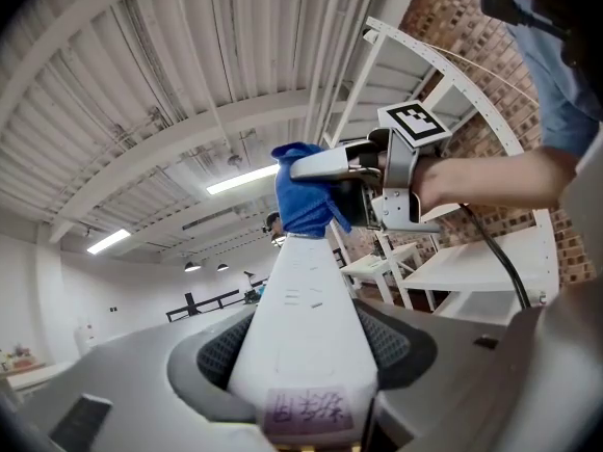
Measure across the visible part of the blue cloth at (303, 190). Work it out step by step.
True size ≈ 6.5 cm
Opposite edges: (277, 197), (329, 185)
Apparent size = √((329 - 277)² + (197 - 185)²) = 53 px
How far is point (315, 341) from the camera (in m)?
0.060
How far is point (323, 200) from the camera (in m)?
0.170
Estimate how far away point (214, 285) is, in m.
4.173
